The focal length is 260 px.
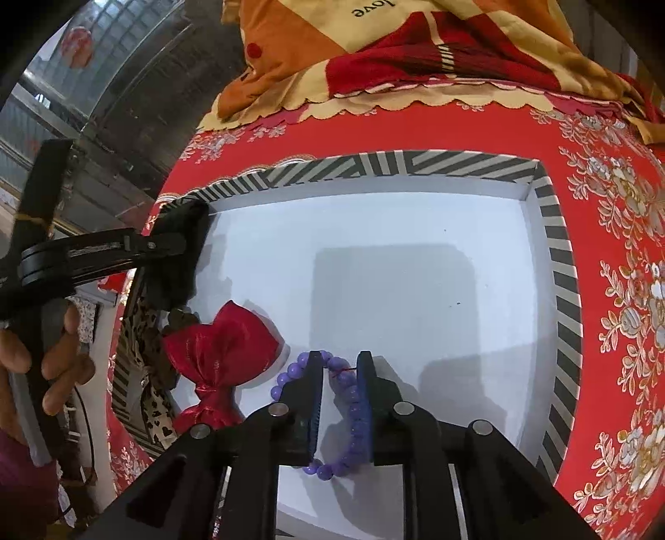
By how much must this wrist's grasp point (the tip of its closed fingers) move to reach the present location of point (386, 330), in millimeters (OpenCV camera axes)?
(26, -18, 5)

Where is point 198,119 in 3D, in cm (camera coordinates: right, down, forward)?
(-41.4, -53.2, 56.1)

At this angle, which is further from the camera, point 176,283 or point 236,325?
point 176,283

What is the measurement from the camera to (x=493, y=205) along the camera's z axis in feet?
0.426

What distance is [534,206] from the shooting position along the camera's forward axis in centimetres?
10.9

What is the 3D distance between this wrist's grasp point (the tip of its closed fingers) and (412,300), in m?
0.053

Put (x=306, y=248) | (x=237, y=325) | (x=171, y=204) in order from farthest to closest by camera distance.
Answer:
(x=171, y=204) → (x=306, y=248) → (x=237, y=325)

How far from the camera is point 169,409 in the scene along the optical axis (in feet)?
0.548

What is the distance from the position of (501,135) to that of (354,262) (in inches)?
6.58

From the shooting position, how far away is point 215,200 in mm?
203

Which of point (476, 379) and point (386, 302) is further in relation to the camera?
point (386, 302)

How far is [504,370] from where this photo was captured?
4.13 inches

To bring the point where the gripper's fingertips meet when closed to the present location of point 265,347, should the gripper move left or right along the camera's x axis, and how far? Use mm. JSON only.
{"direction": "left", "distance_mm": 41}

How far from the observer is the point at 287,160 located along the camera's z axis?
8.53 inches

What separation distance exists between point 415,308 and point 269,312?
0.092 m

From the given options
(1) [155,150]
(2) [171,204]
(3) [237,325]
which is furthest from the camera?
(1) [155,150]

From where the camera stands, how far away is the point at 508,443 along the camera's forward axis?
54 mm

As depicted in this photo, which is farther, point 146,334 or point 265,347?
point 146,334

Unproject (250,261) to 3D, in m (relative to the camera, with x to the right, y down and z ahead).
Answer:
(-0.064, -0.025, 0.185)

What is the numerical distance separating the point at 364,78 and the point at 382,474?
342mm

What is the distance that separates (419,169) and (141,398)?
265 millimetres

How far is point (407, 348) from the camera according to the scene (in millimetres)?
127

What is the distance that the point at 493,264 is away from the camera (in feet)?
0.400

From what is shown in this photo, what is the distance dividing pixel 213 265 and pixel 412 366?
174 millimetres

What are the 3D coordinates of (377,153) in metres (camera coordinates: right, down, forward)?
(0.024, -0.080, 0.128)

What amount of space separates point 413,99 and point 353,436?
10.89 inches

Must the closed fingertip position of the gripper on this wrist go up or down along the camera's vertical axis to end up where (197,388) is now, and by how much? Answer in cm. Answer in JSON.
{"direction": "down", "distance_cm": 2.5}
